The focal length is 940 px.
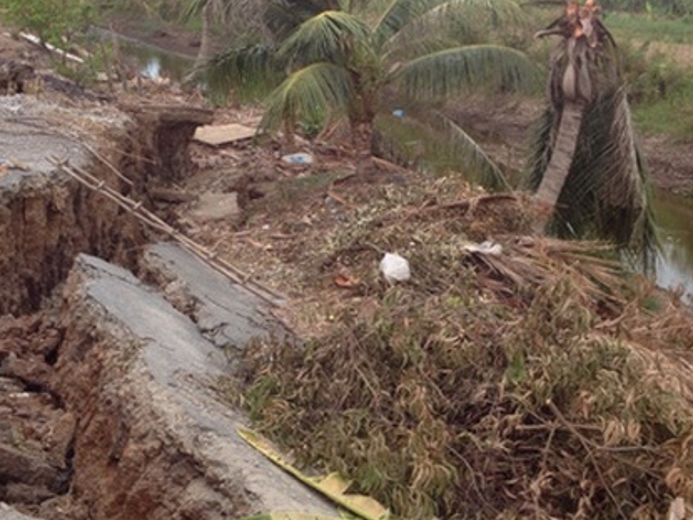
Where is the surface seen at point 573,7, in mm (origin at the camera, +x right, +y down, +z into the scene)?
(2419, -2685, 10053)

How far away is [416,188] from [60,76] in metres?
7.40

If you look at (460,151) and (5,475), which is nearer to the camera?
(5,475)

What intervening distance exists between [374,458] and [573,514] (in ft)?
4.62

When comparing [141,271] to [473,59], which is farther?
[473,59]

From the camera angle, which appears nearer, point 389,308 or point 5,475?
point 5,475

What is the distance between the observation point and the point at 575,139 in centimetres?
1054

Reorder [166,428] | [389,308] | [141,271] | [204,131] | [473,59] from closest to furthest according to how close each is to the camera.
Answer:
[166,428]
[389,308]
[141,271]
[473,59]
[204,131]

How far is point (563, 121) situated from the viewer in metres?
10.5

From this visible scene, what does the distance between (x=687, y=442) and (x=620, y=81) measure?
19.1 feet

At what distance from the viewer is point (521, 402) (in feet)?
20.6

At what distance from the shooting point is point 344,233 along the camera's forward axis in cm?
1051

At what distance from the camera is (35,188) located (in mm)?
7919

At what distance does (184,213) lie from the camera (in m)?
12.2

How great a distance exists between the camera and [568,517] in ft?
19.6

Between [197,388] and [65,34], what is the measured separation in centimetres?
1402

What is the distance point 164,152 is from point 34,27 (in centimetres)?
568

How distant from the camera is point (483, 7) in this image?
10848 mm

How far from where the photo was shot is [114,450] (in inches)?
214

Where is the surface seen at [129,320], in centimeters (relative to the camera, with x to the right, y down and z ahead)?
(-149, 41, 648)

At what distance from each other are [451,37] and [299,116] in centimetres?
222

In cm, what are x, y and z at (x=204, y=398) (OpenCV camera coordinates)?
(-89, 87, 594)

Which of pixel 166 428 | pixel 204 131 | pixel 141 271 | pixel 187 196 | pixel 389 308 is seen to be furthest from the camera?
pixel 204 131
